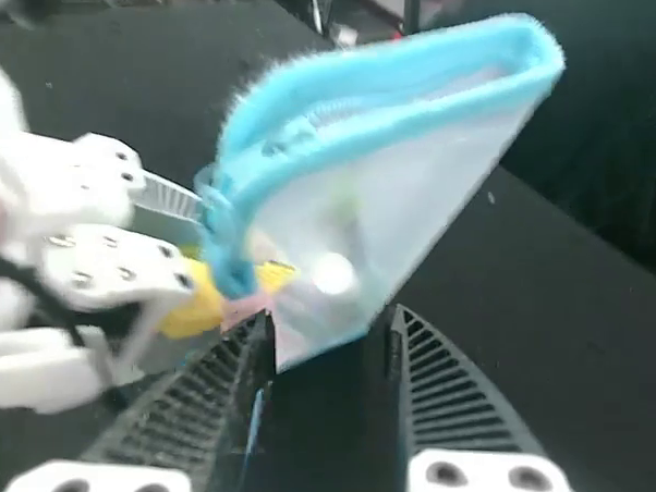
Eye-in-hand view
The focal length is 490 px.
> Identify the one closer to the camera: the point at [169, 269] or the point at [501, 333].
the point at [169, 269]
> Which is farther from the spot the photo was taken from, the point at [209, 309] or the point at [629, 326]?
the point at [629, 326]
> What margin of depth does the point at [39, 33] have over the point at [446, 460]? [millimeters]
422 mm
> The point at [29, 416] is how far from the camera? [millimeters]
253 mm
> If I drew a straight line from the point at [209, 309] to the point at [446, 460], how long would it be? [millimeters]
90 mm
> Estimate the real-world distance between the point at [39, 33] and the point at [501, 333]. [millimeters]
526 mm
